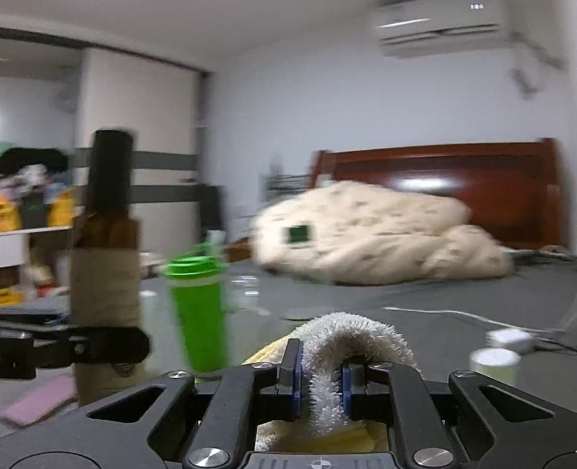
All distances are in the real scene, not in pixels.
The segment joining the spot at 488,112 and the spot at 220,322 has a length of 200 cm.
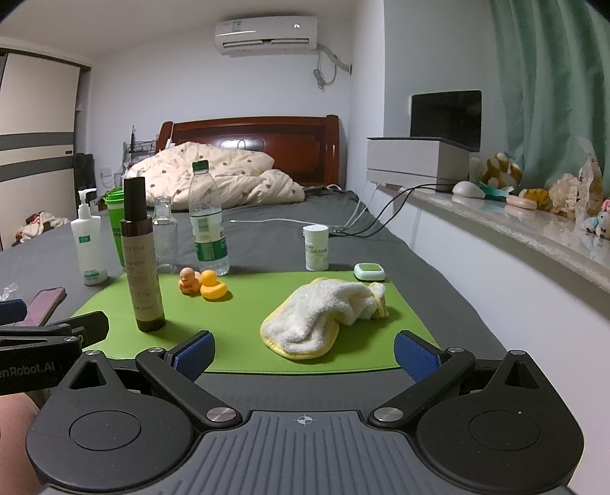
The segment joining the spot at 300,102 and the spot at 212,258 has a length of 202 cm.
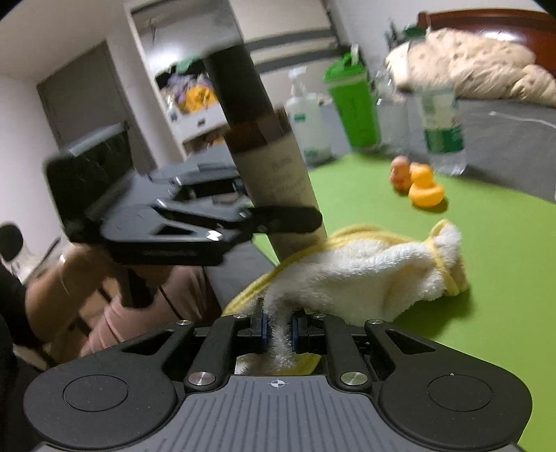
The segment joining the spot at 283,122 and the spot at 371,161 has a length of 34 cm.
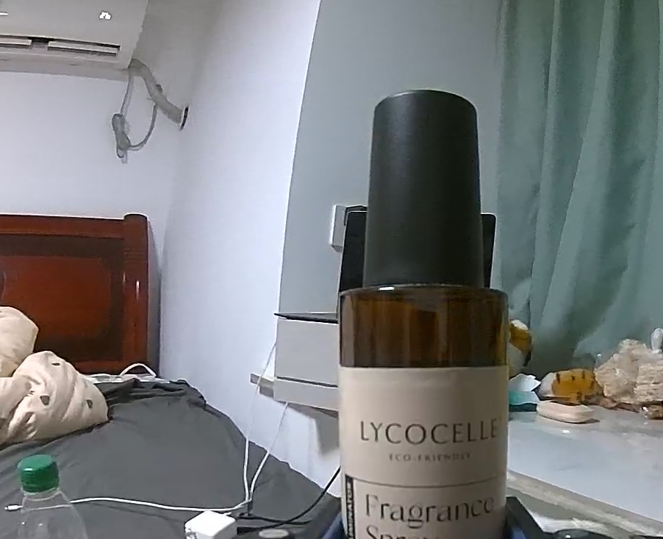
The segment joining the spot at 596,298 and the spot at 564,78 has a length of 59 cm.
